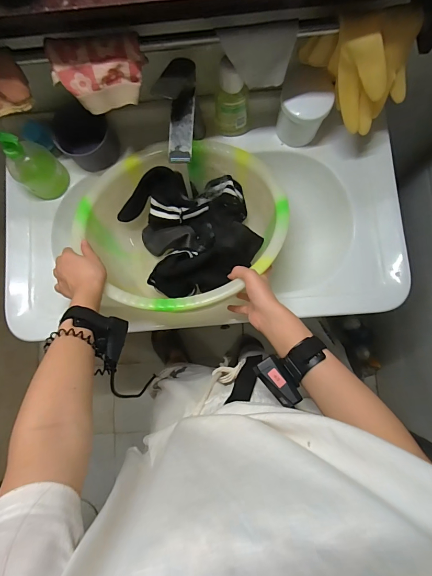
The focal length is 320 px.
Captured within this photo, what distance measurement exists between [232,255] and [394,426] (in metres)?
0.35

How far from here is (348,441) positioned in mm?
293

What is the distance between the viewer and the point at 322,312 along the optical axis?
0.64 meters

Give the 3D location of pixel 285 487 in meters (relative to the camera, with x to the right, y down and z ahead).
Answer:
(0.056, 0.160, 0.250)

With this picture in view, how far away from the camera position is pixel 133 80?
1.595ft

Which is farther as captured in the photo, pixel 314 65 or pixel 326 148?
pixel 326 148

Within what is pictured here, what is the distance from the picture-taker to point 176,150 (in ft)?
1.78

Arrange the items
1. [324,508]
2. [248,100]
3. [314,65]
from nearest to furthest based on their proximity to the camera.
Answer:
1. [324,508]
2. [314,65]
3. [248,100]

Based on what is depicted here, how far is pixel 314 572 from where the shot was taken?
183 millimetres

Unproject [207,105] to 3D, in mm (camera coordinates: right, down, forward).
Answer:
(-17, -361, 640)

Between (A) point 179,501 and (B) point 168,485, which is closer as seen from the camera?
(A) point 179,501

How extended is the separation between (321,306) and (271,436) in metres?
0.37

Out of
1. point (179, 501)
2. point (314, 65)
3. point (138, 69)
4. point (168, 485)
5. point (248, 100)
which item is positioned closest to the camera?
point (179, 501)

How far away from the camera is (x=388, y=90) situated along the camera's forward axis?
1.710 feet

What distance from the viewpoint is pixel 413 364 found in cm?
108.1

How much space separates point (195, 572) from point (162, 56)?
0.65m

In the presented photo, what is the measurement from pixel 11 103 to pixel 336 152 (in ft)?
1.95

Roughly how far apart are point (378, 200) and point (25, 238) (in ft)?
2.41

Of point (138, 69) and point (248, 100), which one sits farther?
point (248, 100)

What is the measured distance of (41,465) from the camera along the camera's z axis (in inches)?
10.18

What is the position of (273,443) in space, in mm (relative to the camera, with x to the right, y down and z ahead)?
(58, 157, 315)

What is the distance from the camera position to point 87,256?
1.788 feet

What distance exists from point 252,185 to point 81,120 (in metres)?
0.39
